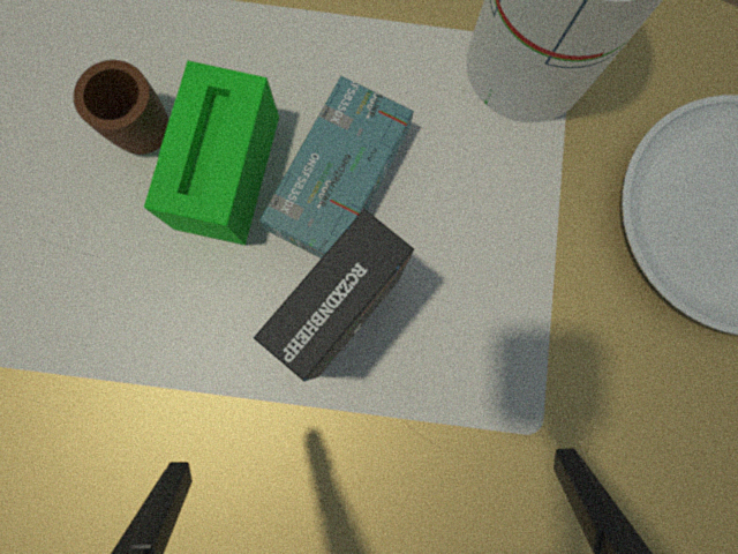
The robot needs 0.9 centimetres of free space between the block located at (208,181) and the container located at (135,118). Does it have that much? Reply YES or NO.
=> YES
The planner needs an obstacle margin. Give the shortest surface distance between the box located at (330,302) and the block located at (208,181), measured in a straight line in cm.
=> 4.9 centimetres
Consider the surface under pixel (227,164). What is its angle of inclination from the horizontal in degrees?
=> 0°
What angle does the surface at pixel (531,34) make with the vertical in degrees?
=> 0°
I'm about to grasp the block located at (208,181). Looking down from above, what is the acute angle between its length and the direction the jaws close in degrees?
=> 76°
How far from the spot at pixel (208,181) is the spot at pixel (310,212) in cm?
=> 5.0 centimetres
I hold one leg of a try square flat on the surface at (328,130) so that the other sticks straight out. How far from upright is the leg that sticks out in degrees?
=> 0°
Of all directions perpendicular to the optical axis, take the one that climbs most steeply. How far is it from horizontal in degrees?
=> 9°
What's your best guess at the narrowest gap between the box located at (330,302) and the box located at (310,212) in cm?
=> 0.5 centimetres
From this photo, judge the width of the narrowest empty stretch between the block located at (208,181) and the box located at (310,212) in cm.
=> 0.9 centimetres
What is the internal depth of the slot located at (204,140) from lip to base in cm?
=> 0.8 centimetres
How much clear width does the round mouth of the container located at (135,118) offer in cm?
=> 2.6 centimetres
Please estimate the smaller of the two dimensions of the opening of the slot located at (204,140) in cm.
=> 1.1 centimetres
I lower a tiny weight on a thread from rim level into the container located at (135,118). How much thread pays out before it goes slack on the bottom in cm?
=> 3.2 centimetres
